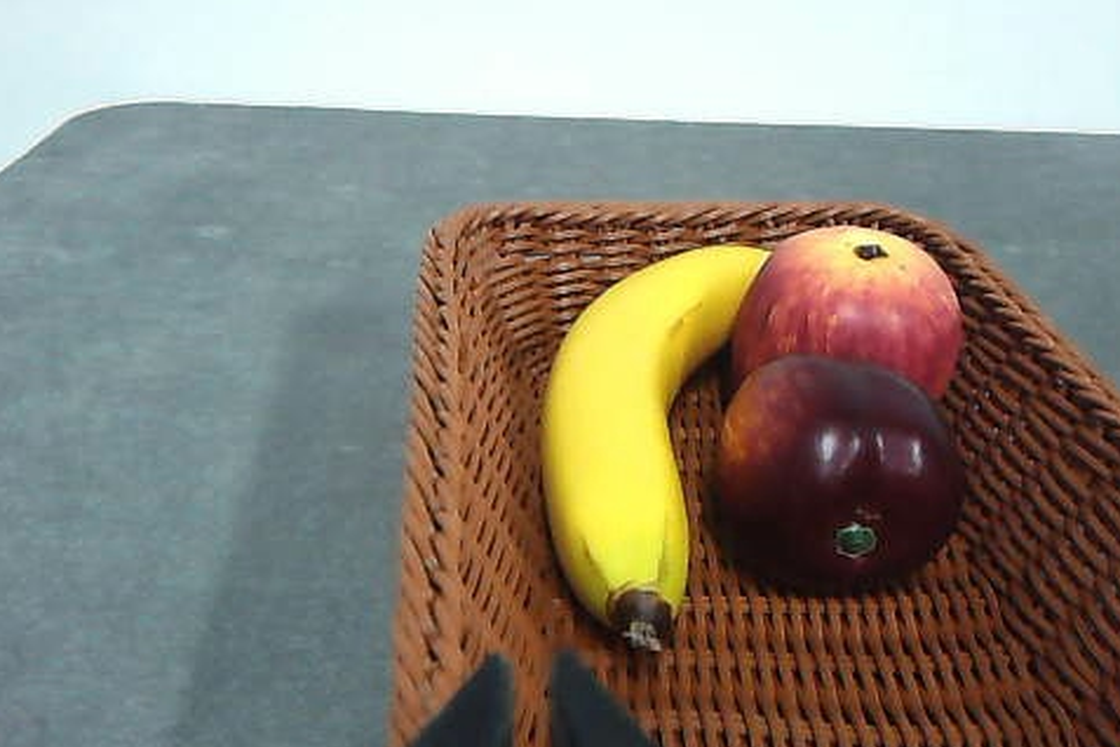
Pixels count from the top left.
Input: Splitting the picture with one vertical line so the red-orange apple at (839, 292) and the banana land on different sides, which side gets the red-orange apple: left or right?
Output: right
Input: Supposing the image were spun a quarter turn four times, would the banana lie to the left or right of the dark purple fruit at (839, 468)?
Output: left
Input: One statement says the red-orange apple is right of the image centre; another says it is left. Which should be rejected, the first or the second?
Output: the second
